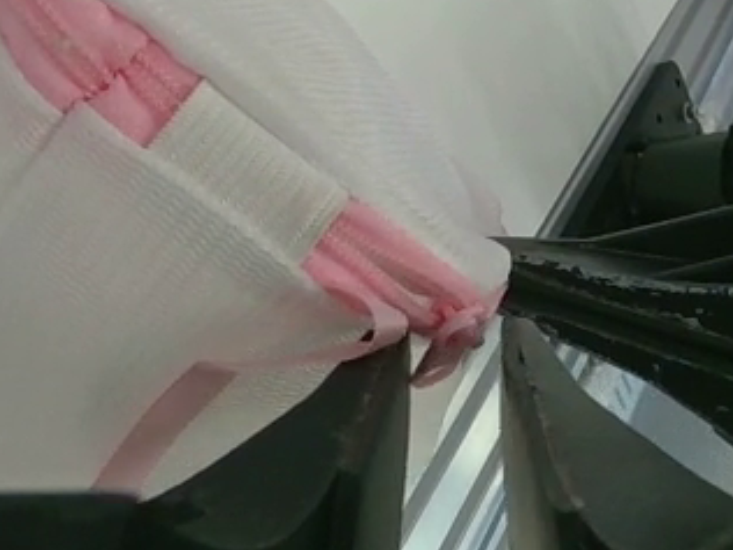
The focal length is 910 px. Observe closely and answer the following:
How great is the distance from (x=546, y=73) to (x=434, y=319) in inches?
13.10

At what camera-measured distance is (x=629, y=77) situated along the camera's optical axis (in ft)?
1.717

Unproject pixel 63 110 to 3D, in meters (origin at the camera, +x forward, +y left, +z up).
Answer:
(0.153, 0.050, 0.027)

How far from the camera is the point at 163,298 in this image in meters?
0.158

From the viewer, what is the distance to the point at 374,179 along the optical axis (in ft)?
0.496

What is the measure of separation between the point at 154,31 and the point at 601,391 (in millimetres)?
377

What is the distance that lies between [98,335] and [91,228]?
0.022 m

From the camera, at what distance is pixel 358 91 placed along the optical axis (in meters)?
0.159

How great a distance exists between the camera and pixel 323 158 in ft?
0.485

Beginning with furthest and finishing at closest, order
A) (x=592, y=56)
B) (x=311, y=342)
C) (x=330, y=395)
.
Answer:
(x=592, y=56)
(x=311, y=342)
(x=330, y=395)

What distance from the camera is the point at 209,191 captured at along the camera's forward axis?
14.9 cm

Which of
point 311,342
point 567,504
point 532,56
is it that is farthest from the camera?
point 532,56

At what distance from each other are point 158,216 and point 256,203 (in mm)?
17

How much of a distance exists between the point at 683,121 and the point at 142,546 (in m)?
0.565

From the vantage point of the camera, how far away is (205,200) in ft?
0.484

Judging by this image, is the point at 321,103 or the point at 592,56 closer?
the point at 321,103

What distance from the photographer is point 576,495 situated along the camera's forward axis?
0.253 ft

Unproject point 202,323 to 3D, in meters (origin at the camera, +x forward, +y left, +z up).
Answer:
(0.158, 0.028, -0.008)

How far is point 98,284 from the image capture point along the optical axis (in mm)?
164

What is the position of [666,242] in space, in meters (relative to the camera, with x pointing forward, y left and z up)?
(0.204, -0.069, 0.008)

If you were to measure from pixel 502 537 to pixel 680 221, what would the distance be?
0.235m

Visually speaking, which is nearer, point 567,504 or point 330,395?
point 567,504

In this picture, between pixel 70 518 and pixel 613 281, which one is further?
pixel 613 281
